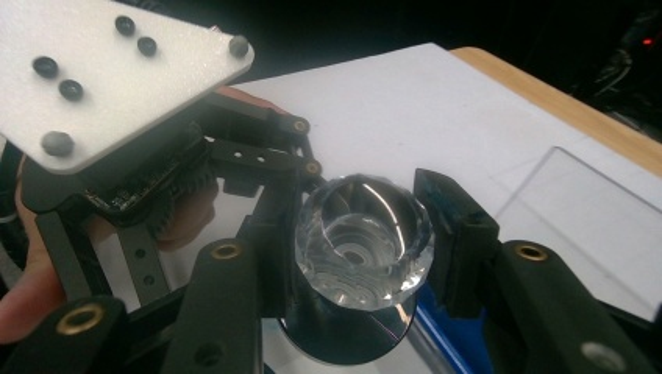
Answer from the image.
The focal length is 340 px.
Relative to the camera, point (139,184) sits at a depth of 120 mm.
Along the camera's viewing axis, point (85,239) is 122 mm out.
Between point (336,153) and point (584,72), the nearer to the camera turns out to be point (336,153).
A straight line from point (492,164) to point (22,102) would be 353 mm long.
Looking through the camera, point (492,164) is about 341 mm away.
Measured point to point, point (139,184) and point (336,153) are 241 mm apart.
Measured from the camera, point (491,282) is 74 mm away.
